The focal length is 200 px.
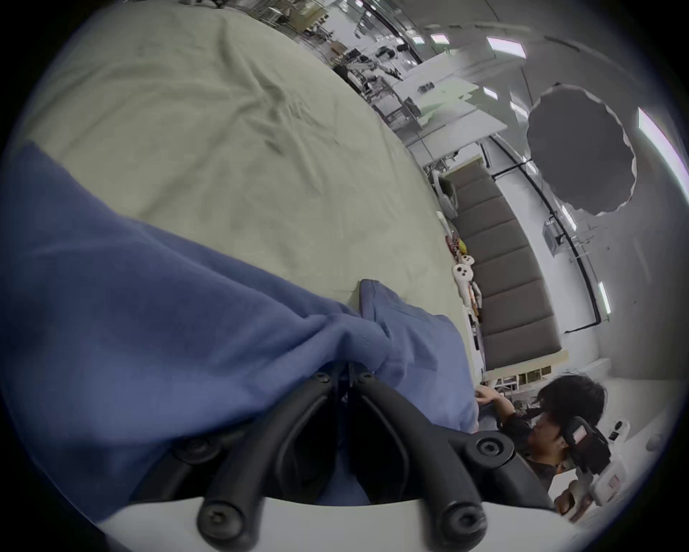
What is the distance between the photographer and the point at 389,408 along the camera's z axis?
0.064 m

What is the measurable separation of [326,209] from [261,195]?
0.194 ft

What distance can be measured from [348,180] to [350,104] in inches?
15.85

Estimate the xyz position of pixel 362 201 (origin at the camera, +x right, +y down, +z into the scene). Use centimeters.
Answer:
(2.0, -8.5, 21.9)

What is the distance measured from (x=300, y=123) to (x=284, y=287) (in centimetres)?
19.2

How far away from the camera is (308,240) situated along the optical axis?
133mm

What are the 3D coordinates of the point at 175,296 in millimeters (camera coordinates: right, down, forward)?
(-65, 7, 60)

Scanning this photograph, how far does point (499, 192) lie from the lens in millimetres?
808

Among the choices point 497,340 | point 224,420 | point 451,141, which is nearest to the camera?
point 224,420

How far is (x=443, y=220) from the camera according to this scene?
0.696 metres

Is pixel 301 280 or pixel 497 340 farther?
pixel 497 340

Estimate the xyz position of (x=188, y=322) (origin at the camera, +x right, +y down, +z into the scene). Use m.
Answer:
(-0.061, 0.018, 0.064)

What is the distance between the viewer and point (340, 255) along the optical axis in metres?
0.155

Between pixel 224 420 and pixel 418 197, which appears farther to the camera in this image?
pixel 418 197

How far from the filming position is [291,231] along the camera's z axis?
0.124 m

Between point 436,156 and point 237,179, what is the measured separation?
307.8 cm

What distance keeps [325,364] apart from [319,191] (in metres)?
0.132

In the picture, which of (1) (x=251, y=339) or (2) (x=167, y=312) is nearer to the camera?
(2) (x=167, y=312)

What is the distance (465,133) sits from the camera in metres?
2.084

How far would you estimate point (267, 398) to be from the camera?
0.073 meters

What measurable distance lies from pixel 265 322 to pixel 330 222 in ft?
0.326

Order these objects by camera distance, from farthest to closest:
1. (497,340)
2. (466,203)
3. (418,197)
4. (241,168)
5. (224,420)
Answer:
(466,203), (497,340), (418,197), (241,168), (224,420)

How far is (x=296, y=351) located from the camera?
0.305ft
